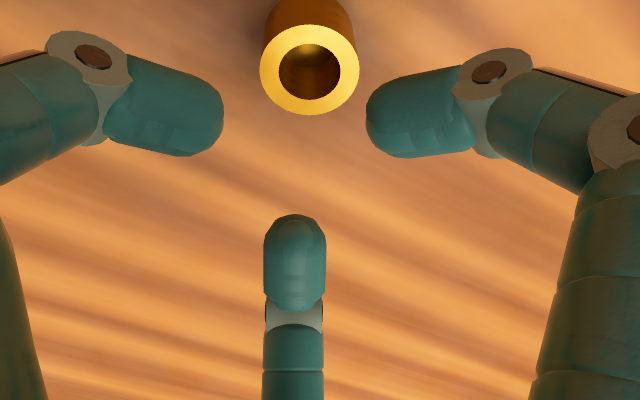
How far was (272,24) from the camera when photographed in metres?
0.16

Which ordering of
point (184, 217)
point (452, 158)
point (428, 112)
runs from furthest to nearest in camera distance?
point (184, 217), point (452, 158), point (428, 112)

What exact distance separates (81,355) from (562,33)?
326 mm

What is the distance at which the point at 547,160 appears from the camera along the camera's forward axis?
0.08 metres

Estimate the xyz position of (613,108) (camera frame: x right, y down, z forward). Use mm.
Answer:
(45, -14, 76)

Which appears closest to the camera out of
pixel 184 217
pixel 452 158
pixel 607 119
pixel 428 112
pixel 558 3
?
pixel 607 119

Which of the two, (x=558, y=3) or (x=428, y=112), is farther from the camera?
(x=558, y=3)

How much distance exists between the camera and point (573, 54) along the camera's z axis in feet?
0.61

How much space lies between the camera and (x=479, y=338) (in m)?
0.32

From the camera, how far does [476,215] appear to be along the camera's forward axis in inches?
9.58

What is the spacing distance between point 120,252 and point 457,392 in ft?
0.88

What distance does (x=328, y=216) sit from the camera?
24.1cm

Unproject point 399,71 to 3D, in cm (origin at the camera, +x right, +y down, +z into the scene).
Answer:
(3.0, -4.9, 18.8)

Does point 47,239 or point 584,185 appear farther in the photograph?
point 47,239

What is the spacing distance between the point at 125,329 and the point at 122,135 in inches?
9.31

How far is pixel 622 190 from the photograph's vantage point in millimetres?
66

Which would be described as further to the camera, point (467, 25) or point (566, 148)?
point (467, 25)

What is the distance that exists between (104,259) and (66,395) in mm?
167

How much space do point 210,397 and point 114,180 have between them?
215mm

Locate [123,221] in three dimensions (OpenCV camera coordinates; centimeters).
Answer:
(-9.5, 1.0, 23.9)

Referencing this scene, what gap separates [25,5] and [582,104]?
174 millimetres

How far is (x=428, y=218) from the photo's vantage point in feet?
0.80

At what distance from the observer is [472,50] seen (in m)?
0.18
